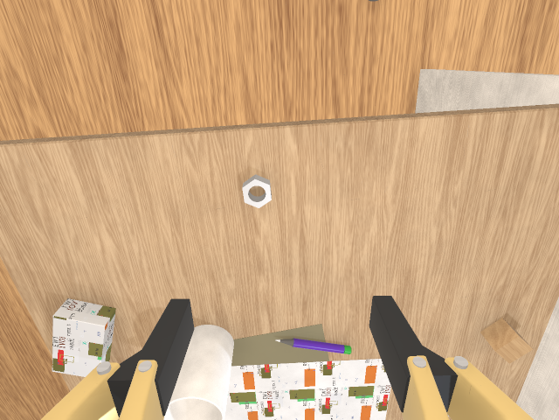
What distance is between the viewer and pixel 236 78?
1.114m

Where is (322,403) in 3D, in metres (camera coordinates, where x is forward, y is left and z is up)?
(0.557, -0.076, -0.342)

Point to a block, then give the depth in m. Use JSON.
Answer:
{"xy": [506, 340], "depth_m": 0.460}

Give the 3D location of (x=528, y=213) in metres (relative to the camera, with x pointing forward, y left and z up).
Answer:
(0.408, -0.323, -0.005)

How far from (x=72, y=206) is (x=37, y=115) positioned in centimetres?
104.3

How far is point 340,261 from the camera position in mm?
431

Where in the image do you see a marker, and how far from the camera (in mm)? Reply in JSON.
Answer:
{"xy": [317, 346], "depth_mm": 482}

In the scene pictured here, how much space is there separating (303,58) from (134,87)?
0.607m

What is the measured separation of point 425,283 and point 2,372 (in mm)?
2248

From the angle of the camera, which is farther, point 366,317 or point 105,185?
point 366,317

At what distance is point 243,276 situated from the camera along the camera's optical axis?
43.7 centimetres

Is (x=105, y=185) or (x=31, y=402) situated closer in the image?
(x=105, y=185)

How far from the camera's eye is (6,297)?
1491 millimetres

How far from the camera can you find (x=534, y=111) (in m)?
0.353

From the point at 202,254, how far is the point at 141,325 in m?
0.162

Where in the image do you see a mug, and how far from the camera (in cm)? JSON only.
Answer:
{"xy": [203, 376], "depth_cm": 39.5}

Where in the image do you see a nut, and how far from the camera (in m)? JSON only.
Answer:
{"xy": [255, 199], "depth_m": 0.379}

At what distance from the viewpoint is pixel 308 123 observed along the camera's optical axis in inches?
14.02

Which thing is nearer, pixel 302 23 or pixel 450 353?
pixel 450 353

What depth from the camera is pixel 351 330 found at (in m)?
0.485

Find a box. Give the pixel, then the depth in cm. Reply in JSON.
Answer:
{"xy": [81, 337], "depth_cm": 42.9}

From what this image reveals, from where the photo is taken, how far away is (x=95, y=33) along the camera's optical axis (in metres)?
1.044
